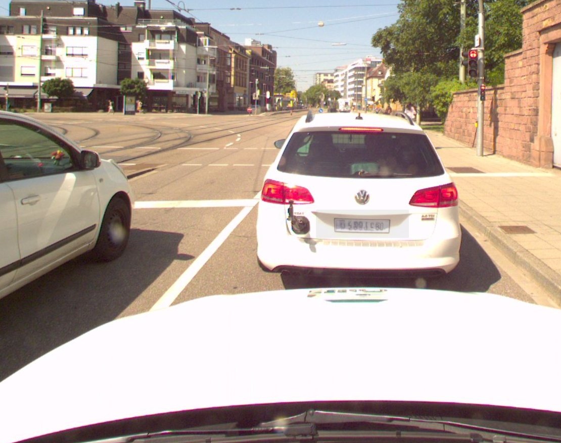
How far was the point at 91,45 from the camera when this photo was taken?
2562 inches

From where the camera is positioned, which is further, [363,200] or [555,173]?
[555,173]

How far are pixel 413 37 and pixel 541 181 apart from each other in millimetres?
17076

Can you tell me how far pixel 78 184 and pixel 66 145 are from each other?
0.35 m

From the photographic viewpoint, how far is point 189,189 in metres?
9.22

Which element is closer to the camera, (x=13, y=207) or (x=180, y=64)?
(x=13, y=207)

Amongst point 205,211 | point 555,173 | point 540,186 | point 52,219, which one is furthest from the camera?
point 555,173

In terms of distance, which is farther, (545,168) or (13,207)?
(545,168)

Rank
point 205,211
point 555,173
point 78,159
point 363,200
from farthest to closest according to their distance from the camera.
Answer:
point 555,173 → point 205,211 → point 78,159 → point 363,200

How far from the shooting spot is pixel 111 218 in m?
5.18

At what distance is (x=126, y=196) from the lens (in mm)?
5452

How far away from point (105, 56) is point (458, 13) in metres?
56.5

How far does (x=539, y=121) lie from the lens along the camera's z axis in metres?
10.8

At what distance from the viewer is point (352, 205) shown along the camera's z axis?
3.69 meters

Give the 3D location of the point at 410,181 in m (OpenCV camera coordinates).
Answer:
(1.00, -0.29, 3.70)

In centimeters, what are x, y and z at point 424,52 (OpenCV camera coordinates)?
(860, -974, 2710)

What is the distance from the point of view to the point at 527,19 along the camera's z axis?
10.9m

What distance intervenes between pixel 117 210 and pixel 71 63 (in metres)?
69.1

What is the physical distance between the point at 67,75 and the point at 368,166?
7153cm

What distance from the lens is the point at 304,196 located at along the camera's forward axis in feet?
12.7

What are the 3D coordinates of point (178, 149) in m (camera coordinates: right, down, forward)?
(-3.31, -2.39, 16.71)

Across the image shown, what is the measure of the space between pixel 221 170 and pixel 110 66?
215 feet

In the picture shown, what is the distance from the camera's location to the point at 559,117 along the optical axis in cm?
1016
